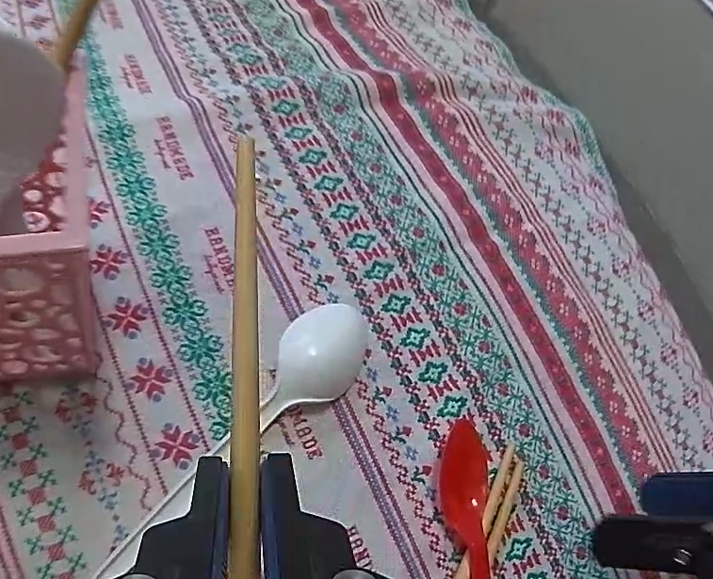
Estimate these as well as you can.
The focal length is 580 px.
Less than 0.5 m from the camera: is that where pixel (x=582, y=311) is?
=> Yes.
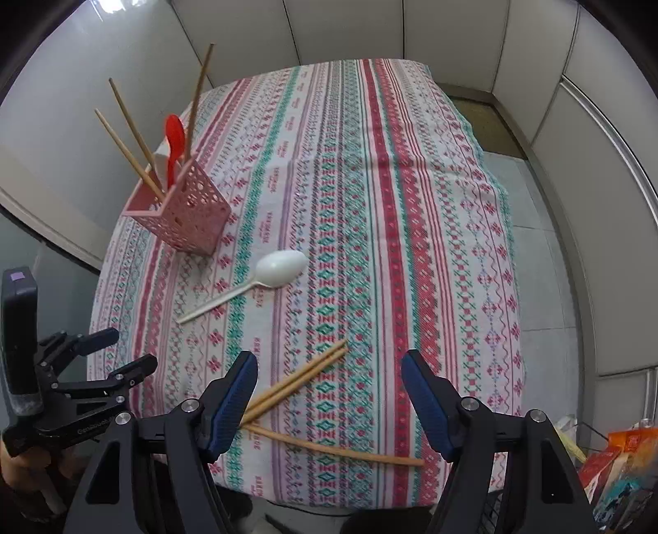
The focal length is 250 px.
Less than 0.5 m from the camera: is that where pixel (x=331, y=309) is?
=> Yes.
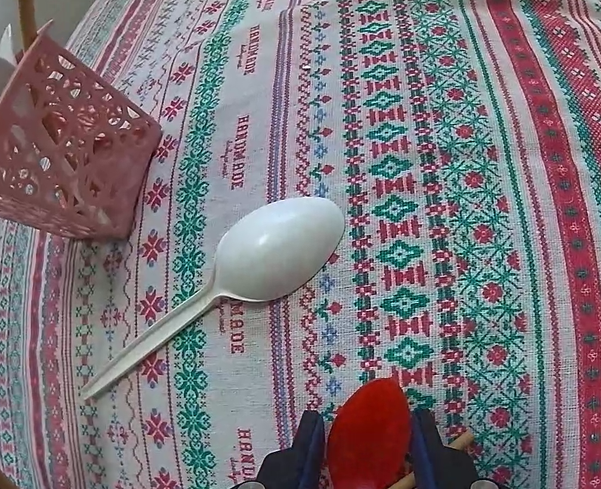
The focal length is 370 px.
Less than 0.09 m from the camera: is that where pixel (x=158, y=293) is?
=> No.
